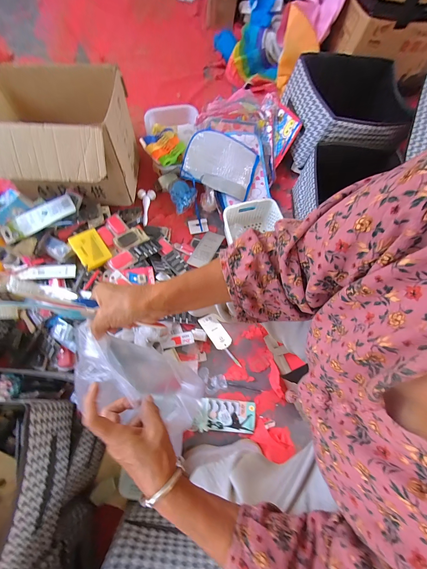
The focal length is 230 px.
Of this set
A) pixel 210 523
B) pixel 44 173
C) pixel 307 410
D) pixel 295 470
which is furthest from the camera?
pixel 44 173

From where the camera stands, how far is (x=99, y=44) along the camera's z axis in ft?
3.804

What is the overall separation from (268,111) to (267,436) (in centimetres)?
118.0

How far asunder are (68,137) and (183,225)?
0.411 meters

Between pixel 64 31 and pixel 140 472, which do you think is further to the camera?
pixel 64 31

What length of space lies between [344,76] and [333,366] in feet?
3.728

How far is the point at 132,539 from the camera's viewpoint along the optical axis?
39.0 cm

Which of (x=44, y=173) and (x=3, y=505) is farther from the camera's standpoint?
(x=44, y=173)

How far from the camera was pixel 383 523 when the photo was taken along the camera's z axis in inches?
6.86

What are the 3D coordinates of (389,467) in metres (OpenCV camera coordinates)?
(0.130, 0.139, 0.166)

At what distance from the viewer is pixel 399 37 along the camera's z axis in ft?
3.348

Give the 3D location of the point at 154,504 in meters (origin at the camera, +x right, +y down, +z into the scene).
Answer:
(-0.062, 0.229, 0.209)

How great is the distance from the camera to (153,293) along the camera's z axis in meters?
0.279

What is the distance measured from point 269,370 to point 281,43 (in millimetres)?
1386

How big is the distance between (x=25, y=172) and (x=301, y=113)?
0.903m

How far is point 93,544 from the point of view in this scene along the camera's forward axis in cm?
50.6

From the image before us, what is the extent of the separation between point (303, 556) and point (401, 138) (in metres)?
1.198

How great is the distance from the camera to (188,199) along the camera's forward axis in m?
0.898

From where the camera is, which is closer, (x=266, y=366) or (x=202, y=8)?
(x=266, y=366)

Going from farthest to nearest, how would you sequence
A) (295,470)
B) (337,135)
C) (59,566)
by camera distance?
(337,135) > (59,566) > (295,470)

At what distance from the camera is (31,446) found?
0.343 metres

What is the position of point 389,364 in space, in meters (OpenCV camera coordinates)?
(0.141, 0.067, 0.190)

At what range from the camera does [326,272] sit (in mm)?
246
